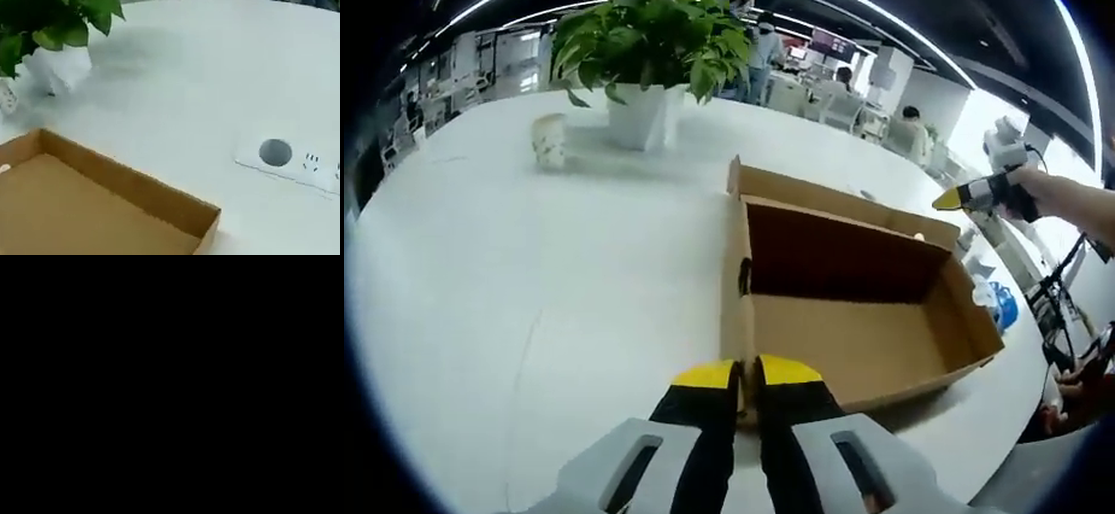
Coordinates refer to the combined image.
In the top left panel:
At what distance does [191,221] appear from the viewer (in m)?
0.215

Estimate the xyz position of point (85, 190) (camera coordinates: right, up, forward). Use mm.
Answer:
(-103, -75, 273)

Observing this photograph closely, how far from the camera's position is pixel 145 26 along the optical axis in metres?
0.656

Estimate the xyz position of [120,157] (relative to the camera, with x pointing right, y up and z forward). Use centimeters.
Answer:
(-6.9, -4.1, 32.3)

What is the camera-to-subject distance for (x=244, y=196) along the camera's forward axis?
24.0 centimetres

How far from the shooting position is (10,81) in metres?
0.716

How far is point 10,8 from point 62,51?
0.497 feet

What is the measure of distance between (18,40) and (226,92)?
351mm

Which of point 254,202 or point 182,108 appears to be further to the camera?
point 182,108

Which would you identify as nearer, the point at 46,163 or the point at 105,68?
the point at 46,163

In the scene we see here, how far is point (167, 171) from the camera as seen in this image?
0.944ft

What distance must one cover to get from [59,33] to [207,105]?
283 mm

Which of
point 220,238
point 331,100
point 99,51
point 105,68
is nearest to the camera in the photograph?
point 220,238

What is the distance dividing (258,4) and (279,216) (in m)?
0.660

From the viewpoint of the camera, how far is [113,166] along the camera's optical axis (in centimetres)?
25.9

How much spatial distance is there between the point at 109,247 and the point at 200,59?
0.370 meters

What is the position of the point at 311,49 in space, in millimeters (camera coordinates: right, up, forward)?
(283, 168, 409)

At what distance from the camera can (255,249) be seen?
0.197m

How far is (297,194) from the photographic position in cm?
22.4

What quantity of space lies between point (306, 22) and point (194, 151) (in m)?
0.488

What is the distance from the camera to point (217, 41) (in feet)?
1.619

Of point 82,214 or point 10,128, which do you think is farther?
point 10,128

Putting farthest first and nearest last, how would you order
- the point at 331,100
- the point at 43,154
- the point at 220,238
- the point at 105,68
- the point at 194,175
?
the point at 105,68 → the point at 43,154 → the point at 331,100 → the point at 194,175 → the point at 220,238
